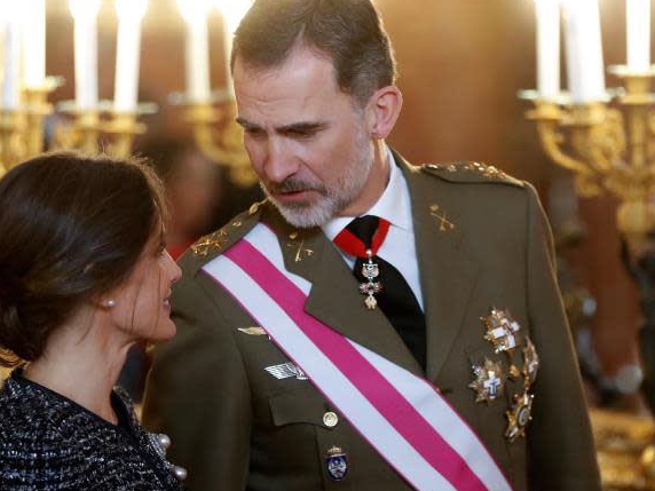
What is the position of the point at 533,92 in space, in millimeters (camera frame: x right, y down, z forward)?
(405, -303, 6072)

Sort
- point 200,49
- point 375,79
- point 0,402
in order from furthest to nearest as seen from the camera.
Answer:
1. point 200,49
2. point 375,79
3. point 0,402

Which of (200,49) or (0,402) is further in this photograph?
(200,49)

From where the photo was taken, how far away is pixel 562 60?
261 inches

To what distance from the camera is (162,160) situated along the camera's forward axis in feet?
22.6

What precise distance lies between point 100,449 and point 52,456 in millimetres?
95

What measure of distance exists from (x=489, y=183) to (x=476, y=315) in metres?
0.30

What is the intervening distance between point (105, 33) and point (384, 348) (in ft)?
10.1

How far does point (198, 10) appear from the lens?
6.31 m

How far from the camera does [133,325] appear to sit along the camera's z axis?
11.6 feet

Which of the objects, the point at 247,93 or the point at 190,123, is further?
the point at 190,123

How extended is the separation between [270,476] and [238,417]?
111mm

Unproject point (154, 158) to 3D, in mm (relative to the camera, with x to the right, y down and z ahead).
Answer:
(-378, -189, 6699)

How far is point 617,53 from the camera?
6541 millimetres

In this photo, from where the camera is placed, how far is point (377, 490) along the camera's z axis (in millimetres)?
3968

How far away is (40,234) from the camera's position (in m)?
3.34

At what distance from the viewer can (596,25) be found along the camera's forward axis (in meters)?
5.35

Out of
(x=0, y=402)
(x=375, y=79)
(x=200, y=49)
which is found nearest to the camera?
(x=0, y=402)

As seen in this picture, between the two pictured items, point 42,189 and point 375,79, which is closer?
point 42,189

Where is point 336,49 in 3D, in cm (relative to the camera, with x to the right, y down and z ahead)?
(1, -25, 399)

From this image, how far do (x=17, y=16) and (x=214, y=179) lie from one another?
3.22 feet

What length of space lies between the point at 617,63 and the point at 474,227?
7.46ft

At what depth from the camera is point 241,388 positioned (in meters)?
4.01
